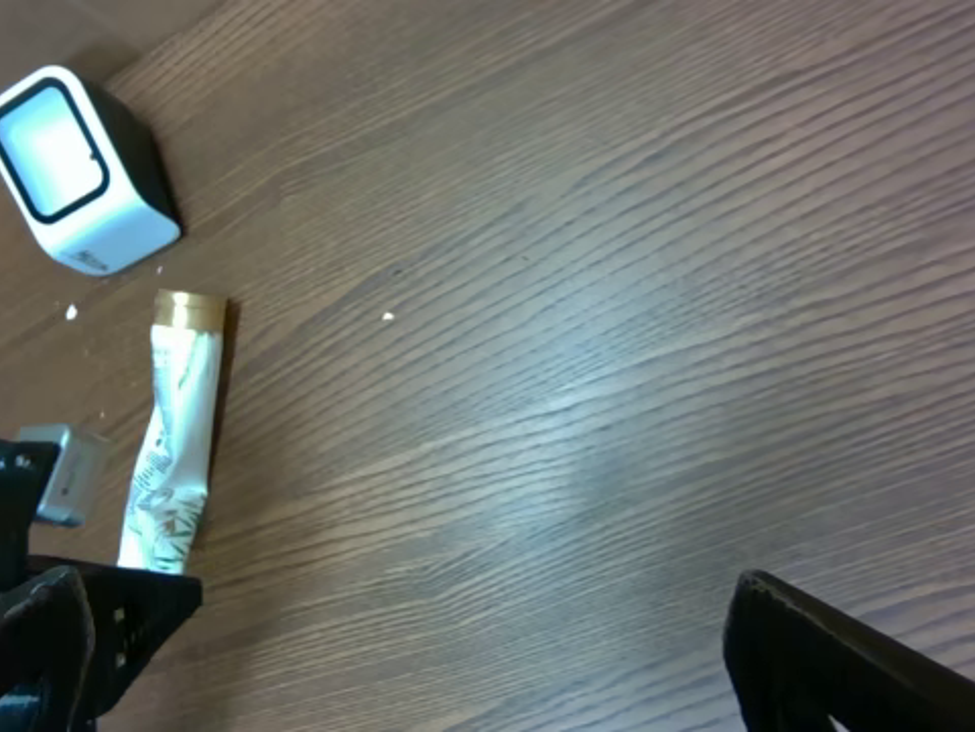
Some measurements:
- measured fingertip distance to the tube at <173, 458>: 39 cm
